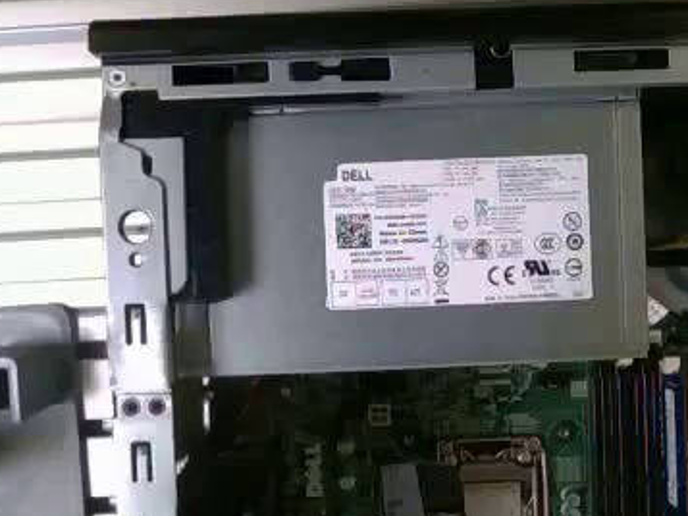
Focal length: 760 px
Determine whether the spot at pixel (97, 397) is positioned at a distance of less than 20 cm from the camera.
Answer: nope
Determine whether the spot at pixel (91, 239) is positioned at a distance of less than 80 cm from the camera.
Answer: yep
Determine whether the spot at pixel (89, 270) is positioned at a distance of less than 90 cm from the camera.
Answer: yep
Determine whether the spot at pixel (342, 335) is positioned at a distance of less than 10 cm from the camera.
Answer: nope
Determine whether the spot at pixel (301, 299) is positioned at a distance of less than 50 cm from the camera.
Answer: yep
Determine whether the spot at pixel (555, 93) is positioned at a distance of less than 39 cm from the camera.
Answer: yep
